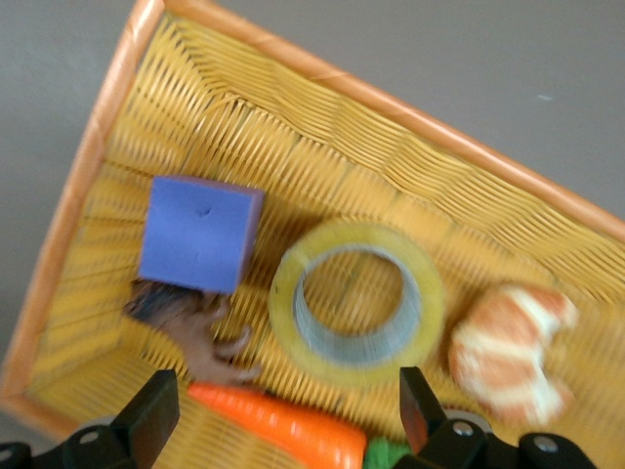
- To extend this photo's scene beyond the croissant, continuing away from the gripper, should I add canvas on the left or right edge?
- Right
- Which direction should the purple cube seen at 199,234 be nudged, left or right, to bring it sideways toward the croissant in the picture?
- Right
- Sliding a ruler held flat across the picture from its top edge downward, which of the purple cube seen at 199,234 or the croissant does the ruler reach first?
- The purple cube
